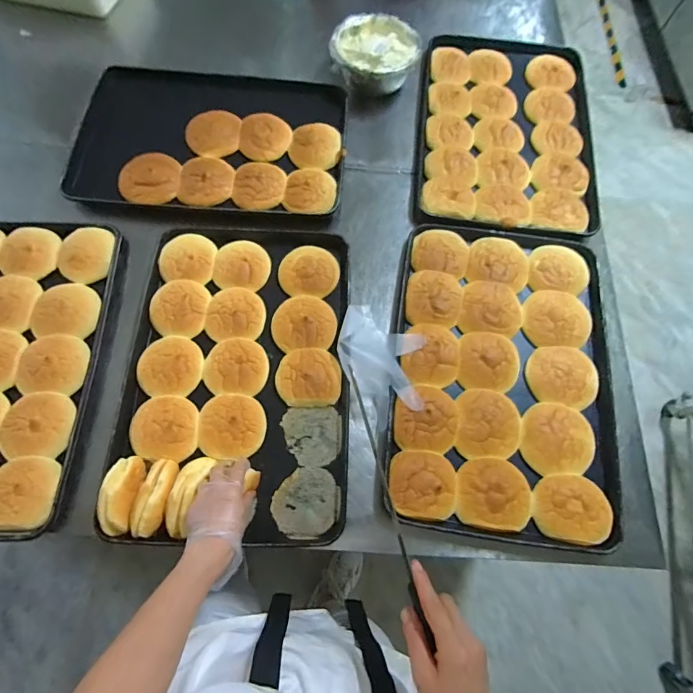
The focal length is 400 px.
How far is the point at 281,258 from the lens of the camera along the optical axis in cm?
81.9

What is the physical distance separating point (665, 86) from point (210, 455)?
8.302 ft

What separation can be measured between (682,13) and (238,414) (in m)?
2.548

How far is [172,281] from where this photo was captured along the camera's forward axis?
30.94 inches

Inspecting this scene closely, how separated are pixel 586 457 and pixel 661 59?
2.298 m

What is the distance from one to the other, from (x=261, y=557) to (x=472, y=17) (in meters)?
1.734

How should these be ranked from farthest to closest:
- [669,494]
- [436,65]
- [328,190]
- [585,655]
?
[669,494] > [585,655] > [436,65] > [328,190]

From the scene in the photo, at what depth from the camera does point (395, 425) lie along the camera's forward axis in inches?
27.76

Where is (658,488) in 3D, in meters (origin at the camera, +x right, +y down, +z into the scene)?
(1.128, 0.515, 1.455)

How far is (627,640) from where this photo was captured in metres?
1.258

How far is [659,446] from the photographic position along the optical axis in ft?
4.816

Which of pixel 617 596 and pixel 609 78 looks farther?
pixel 609 78

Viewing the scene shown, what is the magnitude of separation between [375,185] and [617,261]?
4.443 ft

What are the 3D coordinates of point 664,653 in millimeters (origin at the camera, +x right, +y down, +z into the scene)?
(1000, 964, 1263)

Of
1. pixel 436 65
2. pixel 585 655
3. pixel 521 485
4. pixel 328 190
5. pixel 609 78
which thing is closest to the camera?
pixel 521 485

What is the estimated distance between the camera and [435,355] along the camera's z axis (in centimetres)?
74.2

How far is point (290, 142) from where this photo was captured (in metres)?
0.900

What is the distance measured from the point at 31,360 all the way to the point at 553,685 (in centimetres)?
162.7

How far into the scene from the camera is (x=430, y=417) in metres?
0.695

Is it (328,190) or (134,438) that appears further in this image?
(328,190)

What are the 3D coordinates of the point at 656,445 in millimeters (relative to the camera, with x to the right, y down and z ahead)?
(1143, 365, 1480)

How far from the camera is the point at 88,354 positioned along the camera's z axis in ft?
2.388

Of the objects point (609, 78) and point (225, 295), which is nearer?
point (225, 295)
